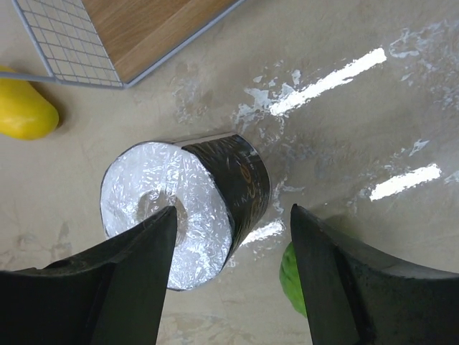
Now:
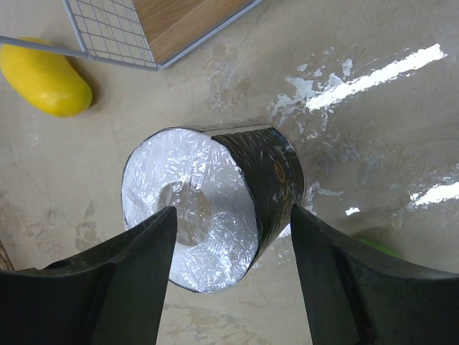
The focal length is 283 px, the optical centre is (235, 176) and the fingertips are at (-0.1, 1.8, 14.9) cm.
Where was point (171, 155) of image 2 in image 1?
[146, 167]
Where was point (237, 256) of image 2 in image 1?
[214, 251]
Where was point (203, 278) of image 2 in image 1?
[185, 276]
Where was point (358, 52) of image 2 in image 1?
[304, 63]
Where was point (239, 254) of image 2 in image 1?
[216, 249]
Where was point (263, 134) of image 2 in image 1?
[228, 141]
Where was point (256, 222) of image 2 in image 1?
[228, 219]
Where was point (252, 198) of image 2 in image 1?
[222, 198]
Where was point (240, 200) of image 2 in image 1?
[212, 201]
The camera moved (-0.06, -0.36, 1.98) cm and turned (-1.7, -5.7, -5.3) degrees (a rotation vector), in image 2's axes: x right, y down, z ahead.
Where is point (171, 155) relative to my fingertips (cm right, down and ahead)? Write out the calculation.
In image 1: (146, 167)
Lens distortion: small
Corrected for the turn = (146, 167) rotated by (1.7, 5.7, 5.3) degrees = (177, 152)
Disparity in x = 177 - 171 = 6 px, too small to triangulate
Depth ≈ 15.8 cm
Right of the camera = (x - centre x) * depth / focal length = (171 - 235) * 15.8 / 283 = -3.6 cm
Down from the camera = (y - centre y) * depth / focal length = (155 - 176) * 15.8 / 283 = -1.2 cm
Offset = (right, down, depth) - fingertips = (-3.6, -1.2, 15.8) - (-0.1, 1.8, 14.9) = (-3.5, -3.0, 0.9) cm
Is that point where the fingertips would close? no
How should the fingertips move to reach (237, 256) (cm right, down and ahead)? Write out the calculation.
In image 1: (214, 251)
Lens distortion: small
Corrected for the turn = (214, 251) rotated by (1.7, 5.7, 5.3) degrees = (236, 241)
Disparity in y = 241 - 256 = -15 px
Pixels from centre = 241 - 176 = 65 px
Depth = (focal length * move down - pixels from centre * move ahead) / disparity = (283 * (-0.36) - 65 * 1.98) / (-15) = (-101.88 - 128.7) / (-15) = -230.58 / (-15) = 15.4 cm
Right of the camera = (x - centre x) * depth / focal length = (237 - 235) * 15.4 / 283 = 0.1 cm
Down from the camera = (y - centre y) * depth / focal length = (256 - 176) * 15.4 / 283 = 4.4 cm
Offset = (right, down, depth) - fingertips = (0.1, 4.4, 15.4) - (-0.1, 1.8, 14.9) = (0.2, 2.6, 0.5) cm
Is that point where the fingertips would close? no
